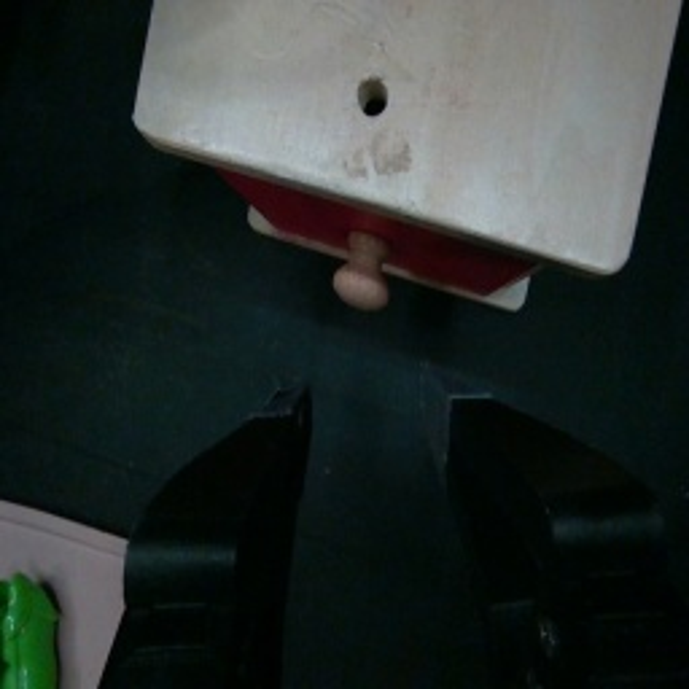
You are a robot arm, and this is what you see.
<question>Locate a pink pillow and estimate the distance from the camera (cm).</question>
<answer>There isn't a pink pillow in this view.</answer>
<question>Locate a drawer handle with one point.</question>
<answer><359, 270></answer>
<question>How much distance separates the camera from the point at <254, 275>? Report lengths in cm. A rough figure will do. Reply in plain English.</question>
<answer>It's 24 centimeters away.</answer>
